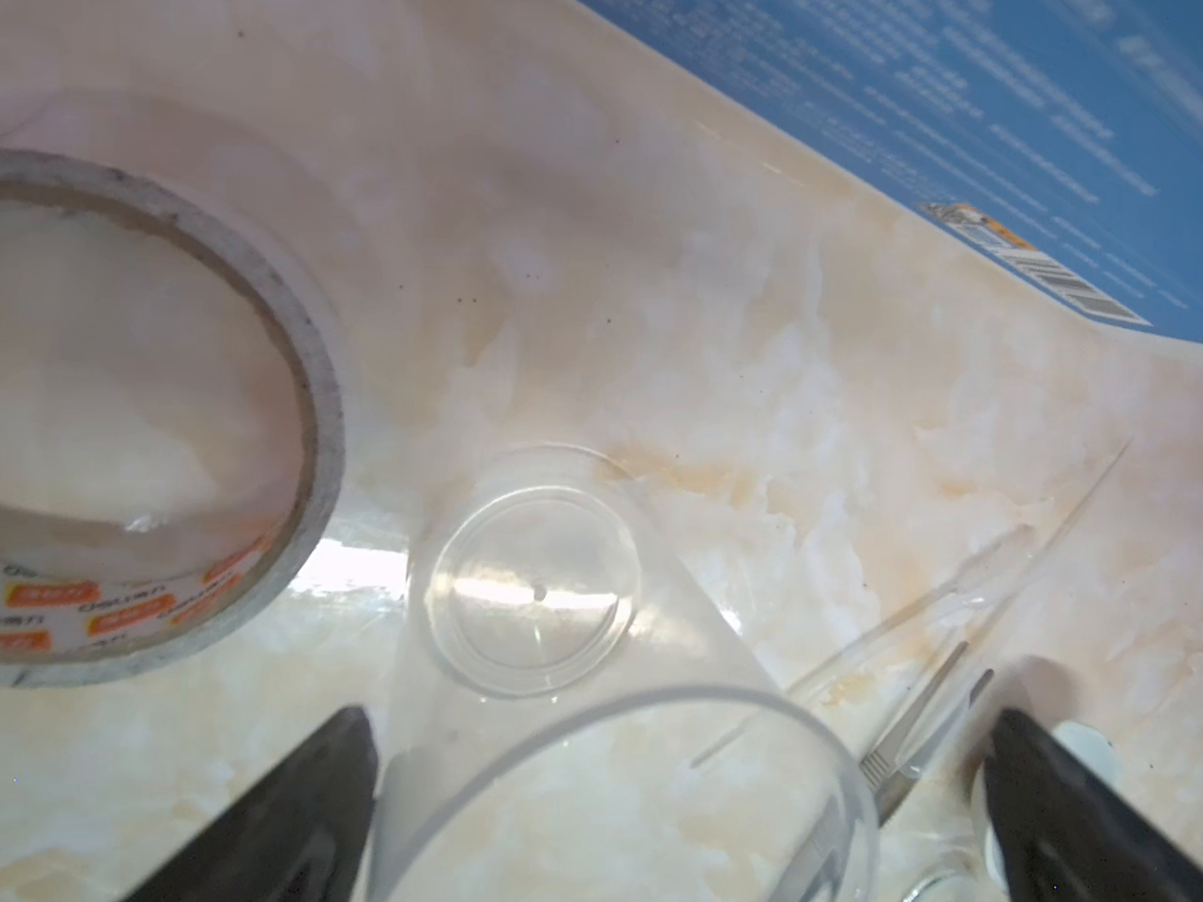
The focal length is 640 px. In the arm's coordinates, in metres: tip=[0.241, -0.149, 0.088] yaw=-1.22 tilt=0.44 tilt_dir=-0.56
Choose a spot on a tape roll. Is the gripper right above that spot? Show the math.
Tape roll: at (9, 605)
Where the gripper would land: (558, 522)
Error right in the picture ≈ -0.108 m
Error up in the picture ≈ 0.004 m
Picture right, in the arm's axes = (cos(yaw), sin(yaw)) = (cos(-1.22), sin(-1.22)) = (0.344, -0.939)
Picture up, in the arm's axes = (-sin(yaw), cos(yaw)) = (0.939, 0.344)
Move = error right × picture right + error up × picture up = -0.108 × (0.344, -0.939) + 0.004 × (0.939, 0.344) = (-0.033, 0.103) m
Target = tip + move = (0.241, -0.149) + (-0.033, 0.103) = (0.208, -0.046) m
Distance to move = √((-0.033)² + 0.103²) = 0.108 m
Lined up (within 0.02 m)? 0.108 ≥ 0.02, so no
